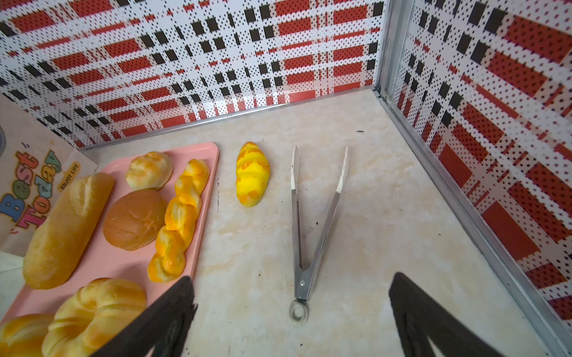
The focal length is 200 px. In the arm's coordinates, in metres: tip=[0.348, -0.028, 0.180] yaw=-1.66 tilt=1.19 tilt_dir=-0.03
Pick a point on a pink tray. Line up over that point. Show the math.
Pink tray: pixel (106, 262)
Spot straight below the gripper: (311, 330)
Gap right in the picture: about -0.312 m
Gap up in the picture: about 0.088 m
Picture right, in the arm's axes = (cos(yaw), sin(yaw)) = (cos(-1.66), sin(-1.66)) = (-0.089, -0.996)
Picture up, in the arm's axes = (-sin(yaw), cos(yaw)) = (0.996, -0.089)
Move = gap right * picture right + gap up * picture up = -0.312 * (-0.089, -0.996) + 0.088 * (0.996, -0.089) = (0.115, 0.303) m
New position = tip + move = (0.348, -0.028) + (0.115, 0.303) = (0.463, 0.275) m
Length of the move = sqrt(0.115^2 + 0.303^2) = 0.324 m
Lined up to begin with (within 0.02 m)? 0.324 >= 0.02, so no
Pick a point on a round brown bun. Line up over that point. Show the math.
Round brown bun: pixel (134, 221)
Spot straight below the gripper: (311, 330)
Gap right in the picture: about -0.248 m
Gap up in the picture: about 0.123 m
Picture right, in the arm's axes = (cos(yaw), sin(yaw)) = (cos(-1.66), sin(-1.66)) = (-0.089, -0.996)
Picture up, in the arm's axes = (-sin(yaw), cos(yaw)) = (0.996, -0.089)
Move = gap right * picture right + gap up * picture up = -0.248 * (-0.089, -0.996) + 0.123 * (0.996, -0.089) = (0.145, 0.236) m
New position = tip + move = (0.348, -0.028) + (0.145, 0.236) = (0.493, 0.208) m
Length of the move = sqrt(0.145^2 + 0.236^2) = 0.277 m
Lined up to begin with (within 0.02 m)? 0.277 >= 0.02, so no
